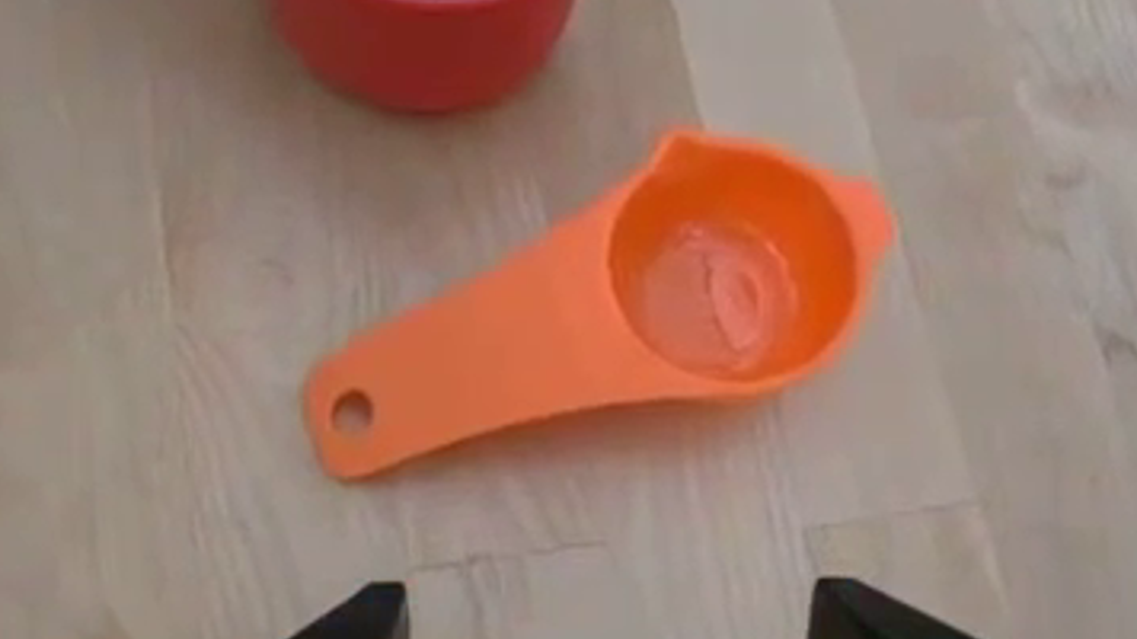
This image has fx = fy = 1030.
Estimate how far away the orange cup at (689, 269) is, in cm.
23.1
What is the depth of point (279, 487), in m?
0.234
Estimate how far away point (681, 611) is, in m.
0.236
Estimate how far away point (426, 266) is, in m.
0.253
